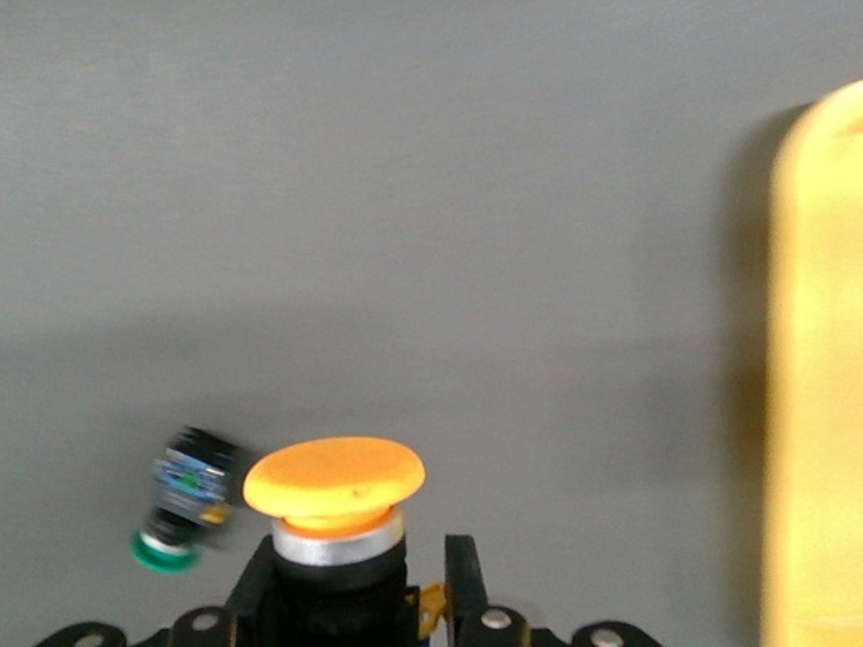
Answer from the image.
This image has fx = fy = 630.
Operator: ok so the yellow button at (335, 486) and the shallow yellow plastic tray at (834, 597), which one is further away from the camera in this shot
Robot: The shallow yellow plastic tray, I'd say.
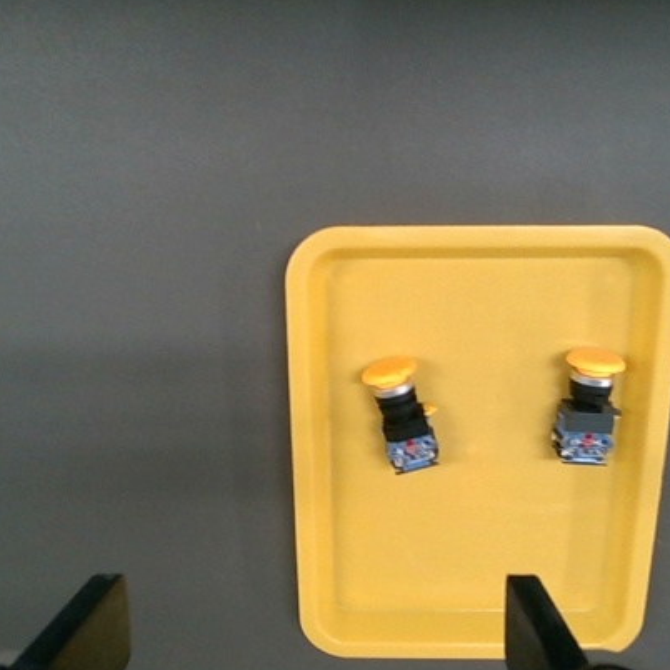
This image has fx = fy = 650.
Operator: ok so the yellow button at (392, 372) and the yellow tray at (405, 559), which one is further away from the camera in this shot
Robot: The yellow tray, I'd say.
